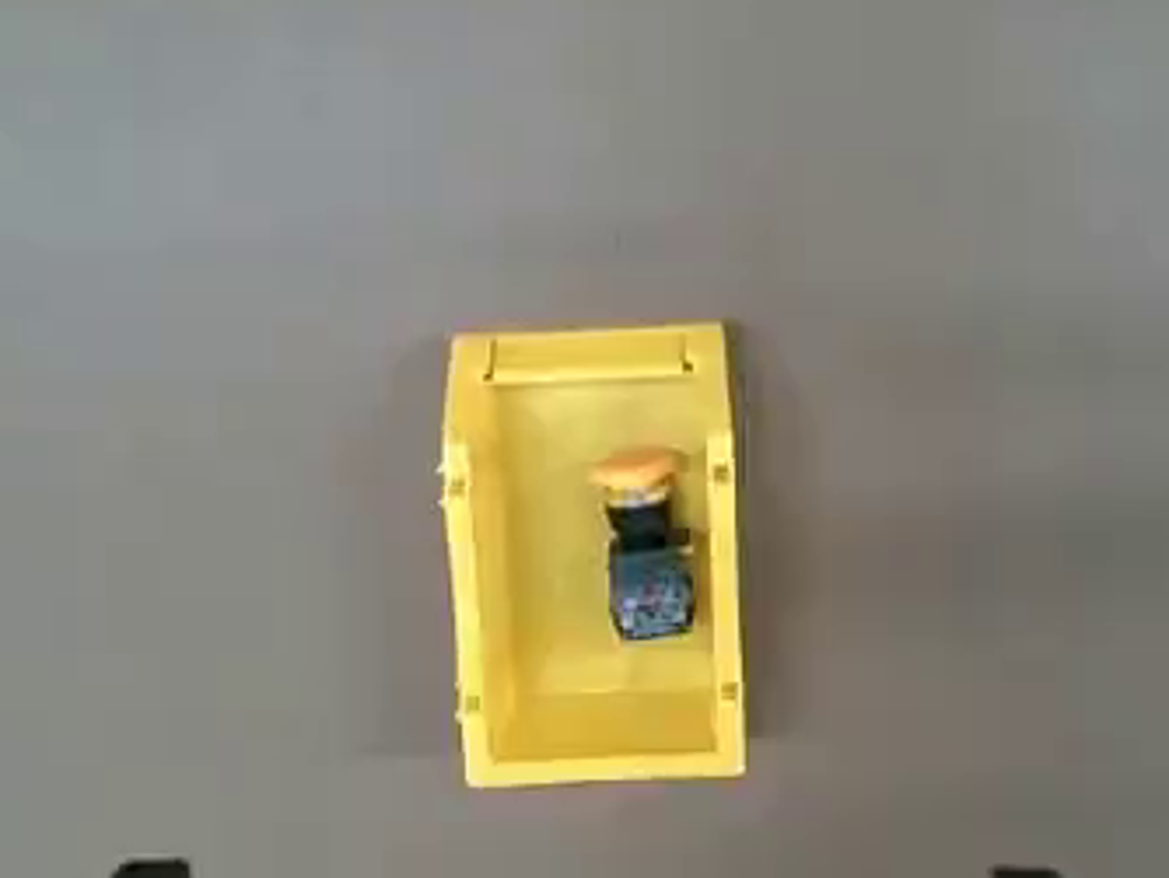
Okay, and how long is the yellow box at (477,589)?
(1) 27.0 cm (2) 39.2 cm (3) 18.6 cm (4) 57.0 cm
(3) 18.6 cm

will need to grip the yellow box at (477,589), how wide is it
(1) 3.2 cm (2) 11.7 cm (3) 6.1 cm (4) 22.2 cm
(2) 11.7 cm

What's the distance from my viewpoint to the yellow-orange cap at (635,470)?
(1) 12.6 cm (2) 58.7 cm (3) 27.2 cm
(2) 58.7 cm

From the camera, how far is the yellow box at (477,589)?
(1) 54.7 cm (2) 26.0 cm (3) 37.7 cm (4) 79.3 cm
(1) 54.7 cm

